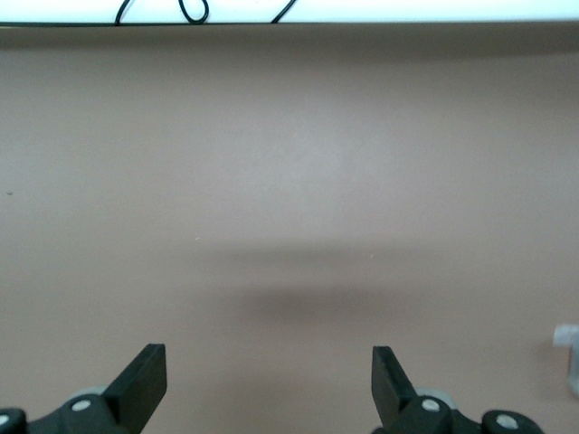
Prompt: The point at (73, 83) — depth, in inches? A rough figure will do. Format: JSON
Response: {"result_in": 21}

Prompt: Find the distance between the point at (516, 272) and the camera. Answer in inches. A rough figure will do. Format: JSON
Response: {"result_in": 21}

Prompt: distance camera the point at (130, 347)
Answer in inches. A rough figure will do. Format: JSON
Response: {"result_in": 23}

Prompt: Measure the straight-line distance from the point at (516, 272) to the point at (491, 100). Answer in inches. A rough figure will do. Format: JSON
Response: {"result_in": 10}

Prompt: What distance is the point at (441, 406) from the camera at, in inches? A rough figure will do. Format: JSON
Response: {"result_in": 4}

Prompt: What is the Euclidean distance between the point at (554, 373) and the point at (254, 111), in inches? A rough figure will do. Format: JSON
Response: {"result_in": 25}

